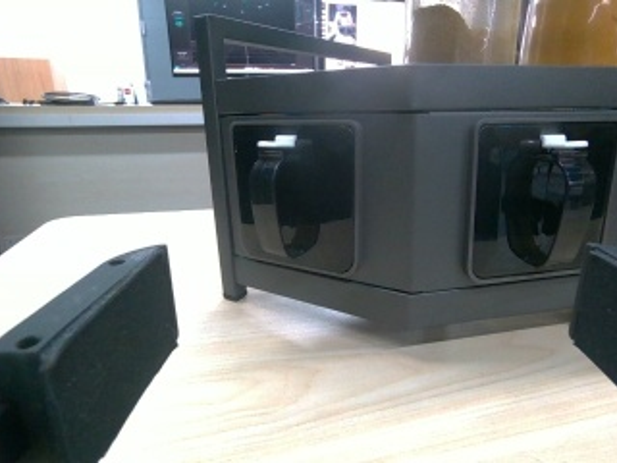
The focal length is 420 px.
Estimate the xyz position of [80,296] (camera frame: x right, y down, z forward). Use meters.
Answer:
(-0.037, 0.010, 0.070)

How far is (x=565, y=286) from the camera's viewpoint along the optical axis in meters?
0.192

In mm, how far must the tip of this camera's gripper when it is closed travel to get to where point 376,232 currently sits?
68

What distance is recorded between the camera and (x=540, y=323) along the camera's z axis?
0.214m

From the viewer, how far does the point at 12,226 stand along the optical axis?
4.871ft

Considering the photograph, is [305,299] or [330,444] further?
[305,299]

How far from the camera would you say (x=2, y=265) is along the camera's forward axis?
331 millimetres

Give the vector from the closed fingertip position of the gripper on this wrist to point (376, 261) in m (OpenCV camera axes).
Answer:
(0.014, 0.005, 0.069)

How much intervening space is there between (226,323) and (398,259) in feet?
0.335

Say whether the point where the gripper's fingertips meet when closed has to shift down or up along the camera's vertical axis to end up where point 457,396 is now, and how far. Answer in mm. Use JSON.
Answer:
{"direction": "down", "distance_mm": 57}

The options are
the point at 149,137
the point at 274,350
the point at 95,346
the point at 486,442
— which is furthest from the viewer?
the point at 149,137

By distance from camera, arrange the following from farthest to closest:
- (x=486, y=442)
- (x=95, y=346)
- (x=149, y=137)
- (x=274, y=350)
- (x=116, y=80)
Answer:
(x=116, y=80)
(x=149, y=137)
(x=274, y=350)
(x=486, y=442)
(x=95, y=346)

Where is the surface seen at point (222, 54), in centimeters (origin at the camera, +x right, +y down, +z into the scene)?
(-4.2, -8.7, 21.0)

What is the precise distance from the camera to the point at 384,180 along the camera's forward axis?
17.1 centimetres

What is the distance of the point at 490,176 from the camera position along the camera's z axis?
16.9cm

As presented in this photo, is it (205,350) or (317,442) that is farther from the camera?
(205,350)

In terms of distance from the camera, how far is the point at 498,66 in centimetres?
16.1

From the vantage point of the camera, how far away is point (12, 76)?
124.82 inches

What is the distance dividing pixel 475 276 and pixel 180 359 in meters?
0.137

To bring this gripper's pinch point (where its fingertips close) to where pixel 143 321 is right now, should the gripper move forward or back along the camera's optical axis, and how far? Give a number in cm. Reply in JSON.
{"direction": "back", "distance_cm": 3.2}

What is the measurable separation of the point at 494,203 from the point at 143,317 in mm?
146

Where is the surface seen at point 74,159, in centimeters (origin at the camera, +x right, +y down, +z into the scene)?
(-79.6, -24.7, 147.1)

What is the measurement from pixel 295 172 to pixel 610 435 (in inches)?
5.93

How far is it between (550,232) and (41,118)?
160.6 centimetres

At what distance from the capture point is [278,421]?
15.1 centimetres

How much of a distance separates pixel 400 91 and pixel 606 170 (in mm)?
105
